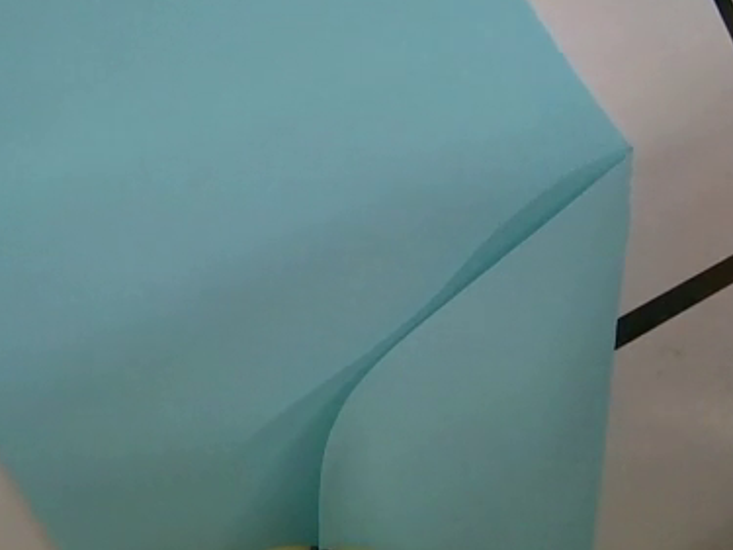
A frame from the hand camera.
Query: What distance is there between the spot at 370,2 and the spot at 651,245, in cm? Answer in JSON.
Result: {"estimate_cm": 5.6}
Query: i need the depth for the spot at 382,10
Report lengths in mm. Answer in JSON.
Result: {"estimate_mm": 113}
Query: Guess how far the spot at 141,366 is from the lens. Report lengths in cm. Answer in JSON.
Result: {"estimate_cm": 9.2}
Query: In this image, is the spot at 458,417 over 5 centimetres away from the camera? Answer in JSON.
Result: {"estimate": true}
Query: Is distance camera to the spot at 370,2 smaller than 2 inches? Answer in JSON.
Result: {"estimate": false}
